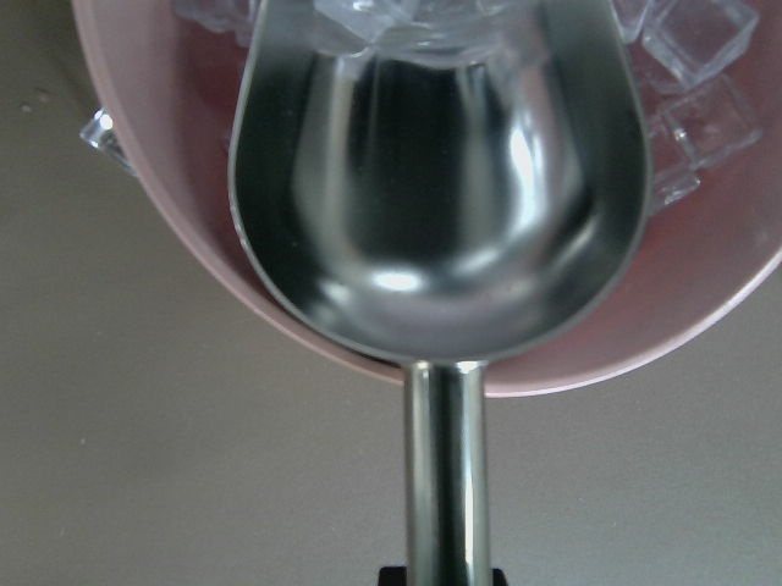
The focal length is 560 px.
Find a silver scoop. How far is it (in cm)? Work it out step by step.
Pixel: (438, 195)
Opposite edges: (271, 293), (605, 293)
Apparent size = 605 − 271 = 334 px
Actual size ≈ 7.9 cm
Depth = focal length × actual size / apparent size = 560 × 7.9 / 334 = 13.2 cm
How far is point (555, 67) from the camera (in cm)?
15.3
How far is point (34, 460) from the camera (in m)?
0.215
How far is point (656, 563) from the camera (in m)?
0.274
